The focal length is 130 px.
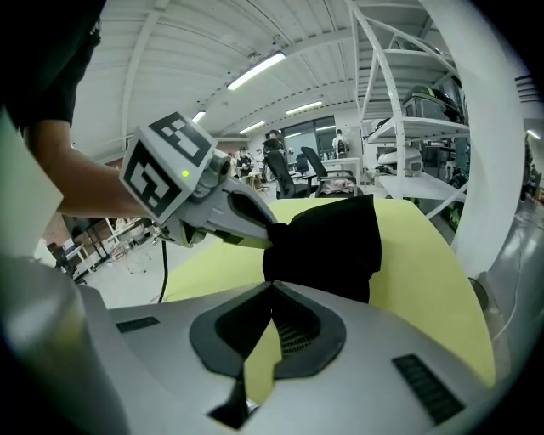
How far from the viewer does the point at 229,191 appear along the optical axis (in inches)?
6.03

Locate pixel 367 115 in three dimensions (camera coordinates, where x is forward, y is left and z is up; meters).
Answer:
(1.293, -1.341, 1.494)

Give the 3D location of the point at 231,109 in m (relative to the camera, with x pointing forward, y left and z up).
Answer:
(3.074, 1.266, 3.318)

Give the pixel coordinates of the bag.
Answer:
(337,242)

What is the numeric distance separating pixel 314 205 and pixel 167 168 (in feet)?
1.66

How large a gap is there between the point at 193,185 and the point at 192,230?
0.215ft

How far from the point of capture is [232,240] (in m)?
0.14

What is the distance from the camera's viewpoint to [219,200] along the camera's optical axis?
0.13 meters

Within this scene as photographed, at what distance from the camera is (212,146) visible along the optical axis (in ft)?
0.38

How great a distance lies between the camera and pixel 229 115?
338.7 centimetres

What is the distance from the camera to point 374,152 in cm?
340.0

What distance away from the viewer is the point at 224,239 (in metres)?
0.14

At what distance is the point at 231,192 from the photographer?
0.16 metres

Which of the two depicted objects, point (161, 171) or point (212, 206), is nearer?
point (161, 171)

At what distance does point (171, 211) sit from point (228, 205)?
0.196ft

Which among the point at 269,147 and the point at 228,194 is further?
the point at 269,147

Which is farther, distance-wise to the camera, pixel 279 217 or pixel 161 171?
pixel 279 217

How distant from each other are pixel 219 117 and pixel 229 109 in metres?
0.55
